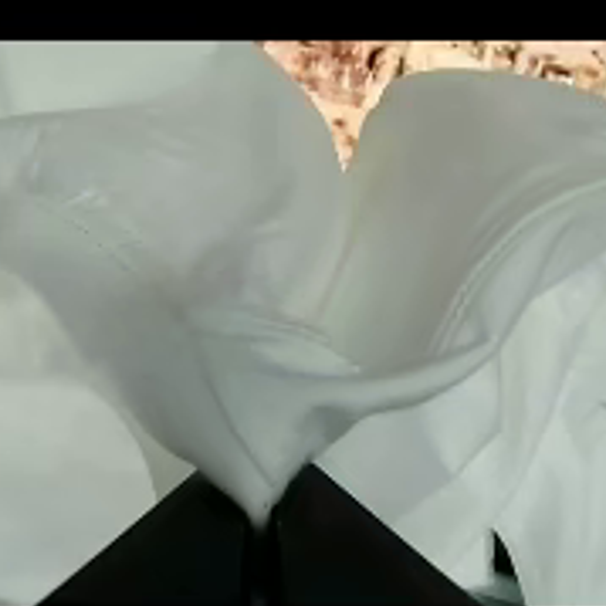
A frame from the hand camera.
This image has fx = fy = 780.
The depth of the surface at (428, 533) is 14.3in.
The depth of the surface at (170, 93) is 12.7in.
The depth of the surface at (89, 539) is 16.3in.
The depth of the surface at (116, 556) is 5.8in.
